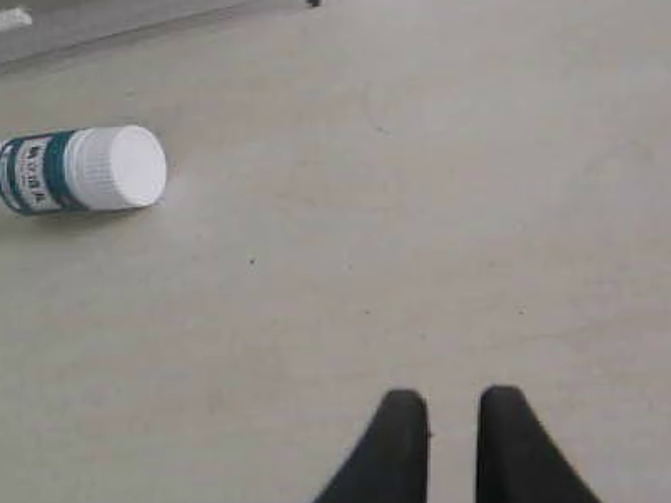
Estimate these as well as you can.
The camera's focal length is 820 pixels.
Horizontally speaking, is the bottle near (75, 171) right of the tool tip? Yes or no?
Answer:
no
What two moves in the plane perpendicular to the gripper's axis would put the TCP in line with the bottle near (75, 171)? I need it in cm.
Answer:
left by 15.9 cm; down by 3.0 cm
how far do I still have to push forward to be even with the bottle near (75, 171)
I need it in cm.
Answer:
24.0 cm
